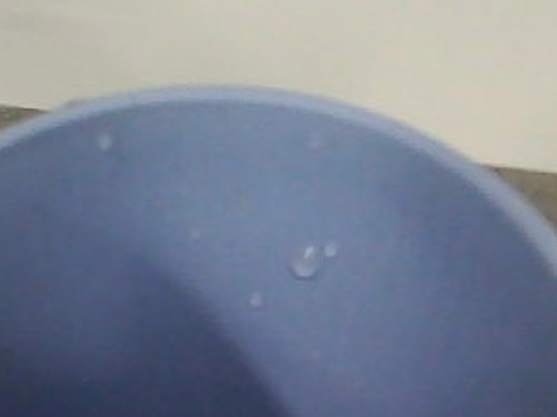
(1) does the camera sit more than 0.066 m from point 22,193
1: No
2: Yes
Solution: 2
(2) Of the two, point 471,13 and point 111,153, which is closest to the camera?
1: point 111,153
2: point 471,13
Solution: 1
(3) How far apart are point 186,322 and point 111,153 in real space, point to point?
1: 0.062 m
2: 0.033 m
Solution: 2
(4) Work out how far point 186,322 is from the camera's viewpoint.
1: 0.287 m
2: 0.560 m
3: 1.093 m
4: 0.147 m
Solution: 4
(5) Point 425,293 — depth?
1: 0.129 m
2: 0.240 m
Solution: 1
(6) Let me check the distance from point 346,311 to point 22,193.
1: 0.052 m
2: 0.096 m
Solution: 1
